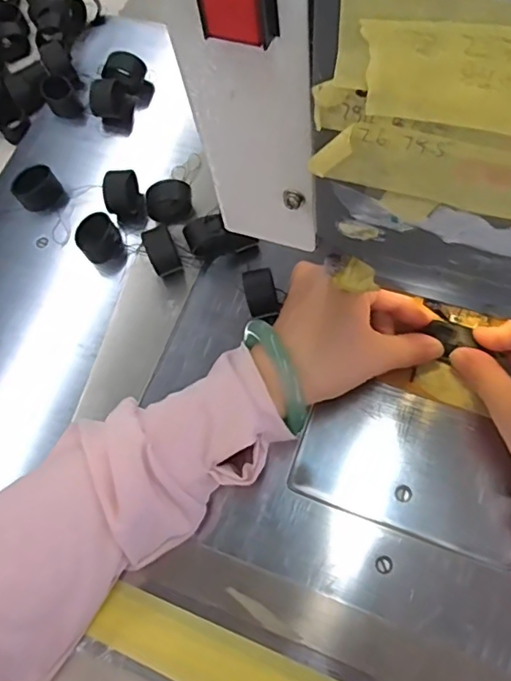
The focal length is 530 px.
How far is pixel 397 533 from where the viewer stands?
296mm

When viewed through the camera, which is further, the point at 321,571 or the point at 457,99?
the point at 321,571

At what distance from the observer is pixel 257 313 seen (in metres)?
0.343

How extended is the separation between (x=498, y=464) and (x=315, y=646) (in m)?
0.141

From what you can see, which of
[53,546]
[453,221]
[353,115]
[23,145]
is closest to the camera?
[353,115]

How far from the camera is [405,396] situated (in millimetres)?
320

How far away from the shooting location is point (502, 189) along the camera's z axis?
0.485 feet

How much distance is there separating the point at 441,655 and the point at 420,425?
4.74 inches

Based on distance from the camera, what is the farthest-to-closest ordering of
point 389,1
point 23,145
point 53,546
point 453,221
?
1. point 23,145
2. point 53,546
3. point 453,221
4. point 389,1

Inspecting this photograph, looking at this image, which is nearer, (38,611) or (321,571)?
(38,611)

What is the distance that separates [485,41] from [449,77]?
0.035ft

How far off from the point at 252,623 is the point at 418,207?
0.236 metres

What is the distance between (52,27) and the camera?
480 mm

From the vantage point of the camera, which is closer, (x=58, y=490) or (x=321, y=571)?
(x=58, y=490)

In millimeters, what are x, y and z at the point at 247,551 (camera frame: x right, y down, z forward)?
(-4, 120, 301)

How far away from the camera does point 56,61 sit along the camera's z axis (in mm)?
449

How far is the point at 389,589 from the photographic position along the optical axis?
0.942 ft

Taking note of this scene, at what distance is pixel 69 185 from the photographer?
413mm

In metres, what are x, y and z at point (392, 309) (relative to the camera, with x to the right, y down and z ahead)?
(0.079, -0.018, 0.308)

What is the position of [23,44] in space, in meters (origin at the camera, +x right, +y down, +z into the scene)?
(-0.211, -0.269, 0.495)

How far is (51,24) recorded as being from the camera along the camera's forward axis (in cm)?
48.1

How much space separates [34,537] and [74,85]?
1.216ft

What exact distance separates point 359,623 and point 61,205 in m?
0.351
